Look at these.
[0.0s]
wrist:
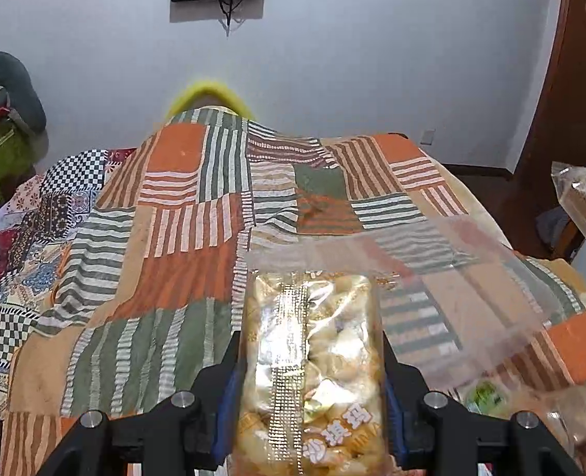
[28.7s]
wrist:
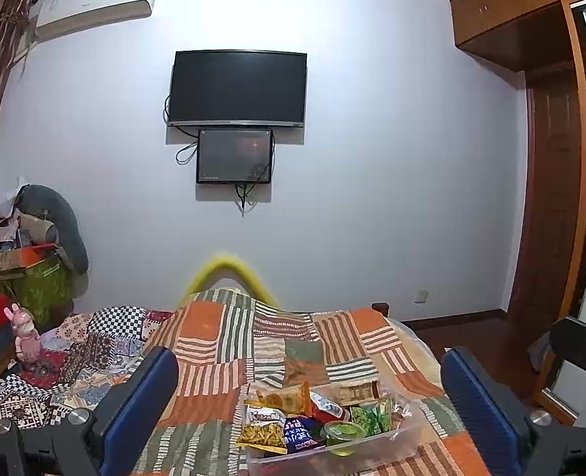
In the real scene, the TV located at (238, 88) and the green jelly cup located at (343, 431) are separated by 1617 millimetres, point to point.
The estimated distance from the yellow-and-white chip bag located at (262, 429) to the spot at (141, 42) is 1970 millimetres.
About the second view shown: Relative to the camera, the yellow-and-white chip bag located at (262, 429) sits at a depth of 358 millimetres.
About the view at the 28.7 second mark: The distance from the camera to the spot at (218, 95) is 1530 millimetres.
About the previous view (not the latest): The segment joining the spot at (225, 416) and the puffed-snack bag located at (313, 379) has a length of 28 millimetres.
